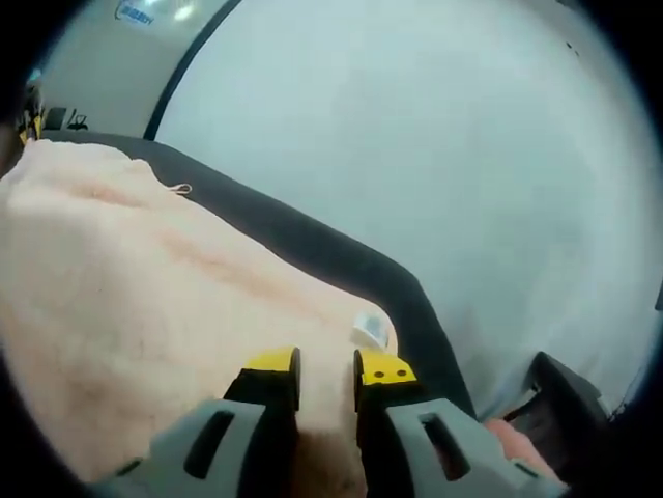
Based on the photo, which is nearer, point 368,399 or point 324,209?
point 368,399

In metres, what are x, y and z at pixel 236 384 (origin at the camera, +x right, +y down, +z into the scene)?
(-0.036, 0.052, 0.067)

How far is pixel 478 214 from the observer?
474mm

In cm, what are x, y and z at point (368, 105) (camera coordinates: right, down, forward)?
(10.4, -39.3, 49.8)

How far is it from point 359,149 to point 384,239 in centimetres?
24.4

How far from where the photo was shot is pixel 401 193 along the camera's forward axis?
1.717 ft

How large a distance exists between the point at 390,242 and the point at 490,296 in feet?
1.139

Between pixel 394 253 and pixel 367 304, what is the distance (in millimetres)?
375

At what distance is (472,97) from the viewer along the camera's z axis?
1.343 feet

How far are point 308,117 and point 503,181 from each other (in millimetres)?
579

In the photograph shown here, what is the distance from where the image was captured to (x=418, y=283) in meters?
0.456

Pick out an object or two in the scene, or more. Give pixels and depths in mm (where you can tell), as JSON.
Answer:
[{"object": "table", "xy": [342, 265], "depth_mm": 324}, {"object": "towel", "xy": [135, 311]}, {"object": "pale wall", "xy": [414, 135], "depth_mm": 485}, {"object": "small white label", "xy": [371, 330], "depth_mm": 164}]

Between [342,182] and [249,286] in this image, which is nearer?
[249,286]

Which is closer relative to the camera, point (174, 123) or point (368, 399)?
point (368, 399)

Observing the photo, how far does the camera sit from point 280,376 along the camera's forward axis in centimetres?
7.6

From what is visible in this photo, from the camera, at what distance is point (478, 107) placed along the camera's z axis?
412 mm

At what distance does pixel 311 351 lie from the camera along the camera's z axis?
126mm

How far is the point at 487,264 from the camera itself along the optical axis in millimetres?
486
